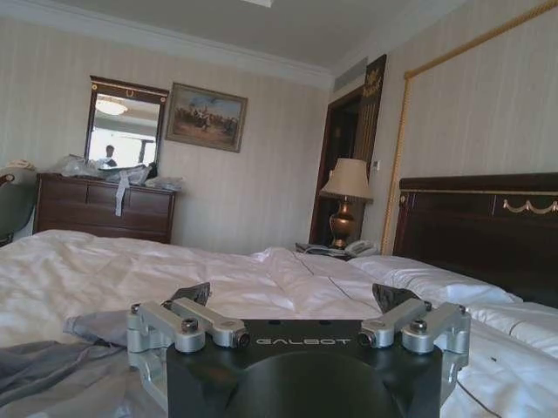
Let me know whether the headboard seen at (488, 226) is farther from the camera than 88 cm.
Yes
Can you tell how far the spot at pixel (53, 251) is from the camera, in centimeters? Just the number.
132.8
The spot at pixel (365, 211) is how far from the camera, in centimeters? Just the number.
291.4
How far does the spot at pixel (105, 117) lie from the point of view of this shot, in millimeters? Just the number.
3453
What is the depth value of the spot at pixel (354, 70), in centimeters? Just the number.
349.0
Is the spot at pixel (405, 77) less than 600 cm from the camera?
Yes
